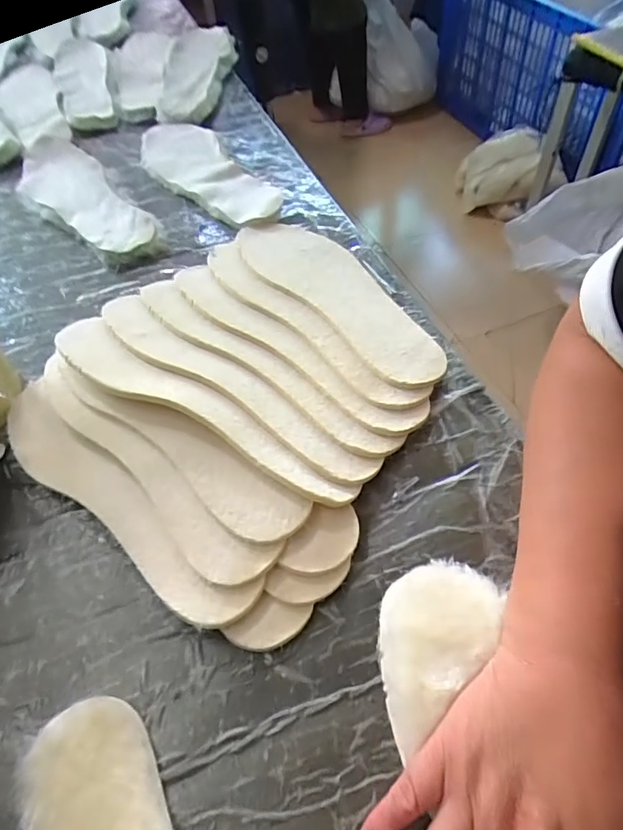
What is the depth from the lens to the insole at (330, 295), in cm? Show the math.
Opposite edges: (250, 228), (437, 382)
True size parallel to the image plane ≈ 22.9 cm
Size in pixels = √((437 − 250)² + (382 − 228)²) = 242 px
Focal length ≈ 520 px
Depth = focal length × true size ÷ size in pixels = 520 × 22.9 ÷ 242 = 49.2 cm
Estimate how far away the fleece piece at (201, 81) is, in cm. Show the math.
Opposite edges: (217, 26), (173, 123)
True size parallel to the image plane ≈ 15.6 cm
Size in pixels = √((217 − 173)² + (123 − 26)²) = 107 px
Depth = focal length × true size ÷ size in pixels = 520 × 15.6 ÷ 107 = 75.8 cm
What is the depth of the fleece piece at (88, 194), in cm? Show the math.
Opposite edges: (24, 156), (157, 244)
True size parallel to the image plane ≈ 18.6 cm
Size in pixels = √((157 − 24)² + (244 − 156)²) = 159 px
Depth = focal length × true size ÷ size in pixels = 520 × 18.6 ÷ 159 = 60.8 cm
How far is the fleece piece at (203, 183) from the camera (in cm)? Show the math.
Opposite edges: (145, 132), (278, 215)
True size parallel to the image plane ≈ 18.9 cm
Size in pixels = √((278 − 145)² + (215 − 132)²) = 157 px
Depth = focal length × true size ÷ size in pixels = 520 × 18.9 ÷ 157 = 62.6 cm
